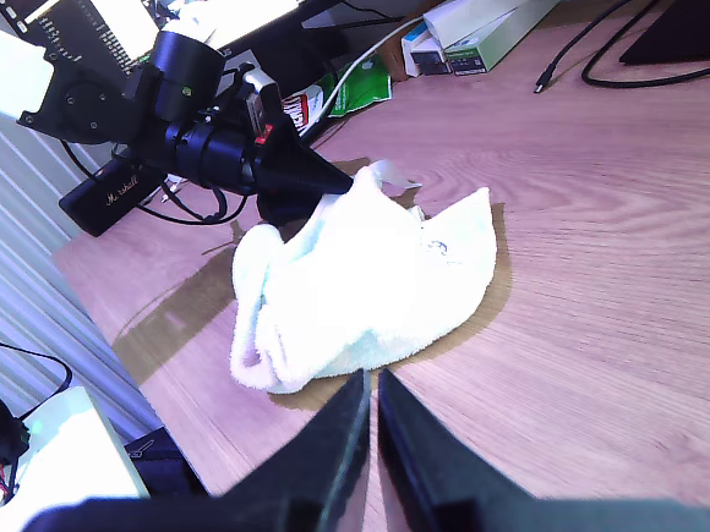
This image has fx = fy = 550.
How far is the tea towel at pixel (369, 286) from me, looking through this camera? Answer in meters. 0.337 meters
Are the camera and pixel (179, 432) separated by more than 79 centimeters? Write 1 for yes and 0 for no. 0
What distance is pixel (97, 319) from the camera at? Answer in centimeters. 63.9 centimeters
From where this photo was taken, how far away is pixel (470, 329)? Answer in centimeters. 31.8 centimeters
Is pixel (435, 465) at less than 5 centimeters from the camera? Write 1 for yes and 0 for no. 0
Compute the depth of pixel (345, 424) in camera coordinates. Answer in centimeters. 10.0 centimeters
